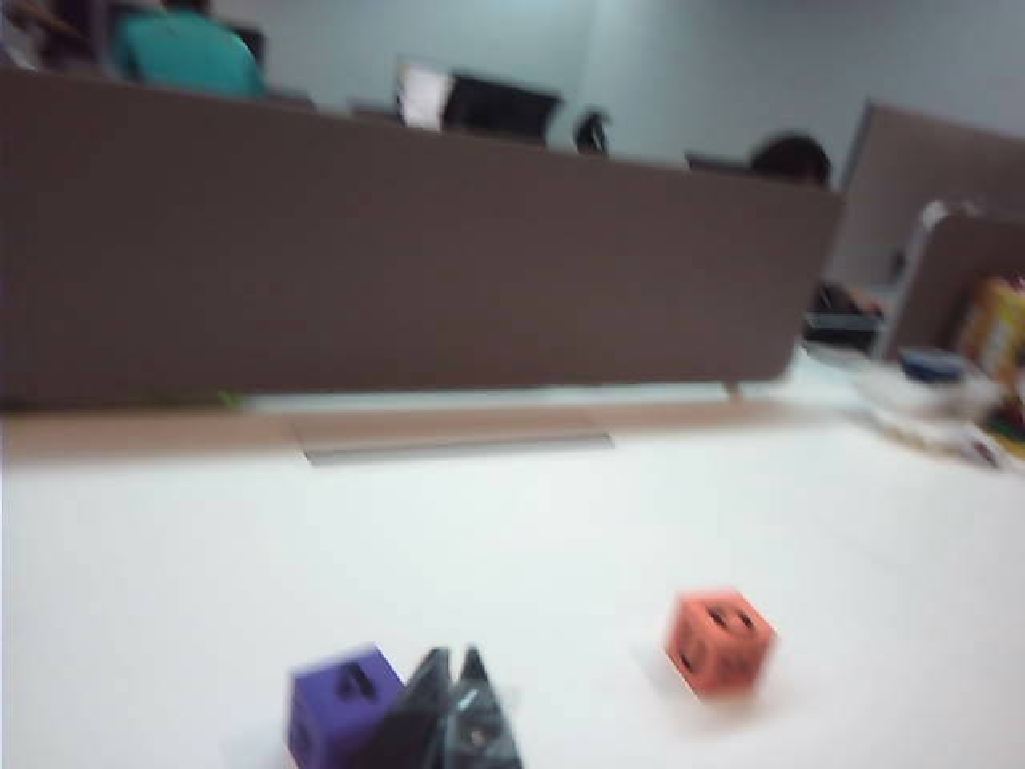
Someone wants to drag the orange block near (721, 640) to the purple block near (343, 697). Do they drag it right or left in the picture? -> Left.
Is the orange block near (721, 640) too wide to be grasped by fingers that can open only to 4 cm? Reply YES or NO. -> YES.
